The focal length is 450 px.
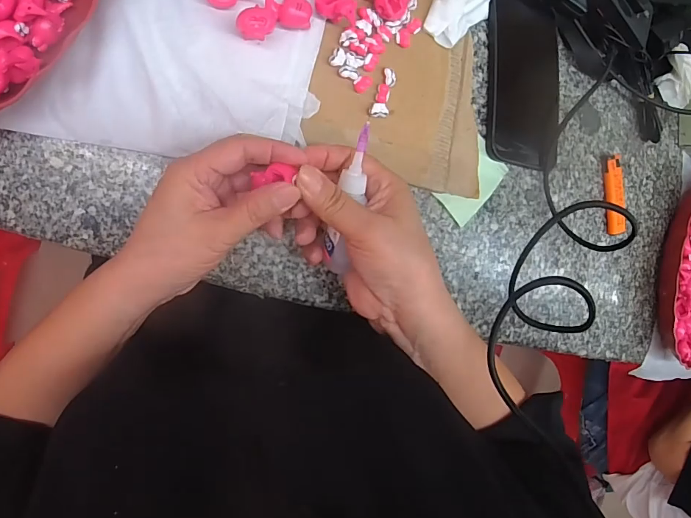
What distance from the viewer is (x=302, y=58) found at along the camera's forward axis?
0.290 meters

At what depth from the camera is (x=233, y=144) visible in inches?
9.73

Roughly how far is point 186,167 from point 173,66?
8.2cm

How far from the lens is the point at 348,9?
0.268 m

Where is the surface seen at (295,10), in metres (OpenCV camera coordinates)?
(-0.027, -0.163, 0.265)

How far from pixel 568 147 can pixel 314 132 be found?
0.255 m

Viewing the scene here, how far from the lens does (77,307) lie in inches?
9.49

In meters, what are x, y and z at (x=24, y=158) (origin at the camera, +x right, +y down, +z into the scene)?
(-0.223, -0.071, 0.254)

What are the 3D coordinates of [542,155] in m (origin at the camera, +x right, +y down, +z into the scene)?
(0.180, -0.089, 0.372)

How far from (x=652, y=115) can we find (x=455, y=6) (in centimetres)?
27.7

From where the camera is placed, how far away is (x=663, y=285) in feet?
1.491

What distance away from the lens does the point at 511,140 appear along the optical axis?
0.360 m

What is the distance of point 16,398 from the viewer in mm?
234

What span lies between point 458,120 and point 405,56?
6.7 cm

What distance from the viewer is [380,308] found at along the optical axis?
280 millimetres

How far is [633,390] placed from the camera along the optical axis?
68.7 centimetres

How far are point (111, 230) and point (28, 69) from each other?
128 mm
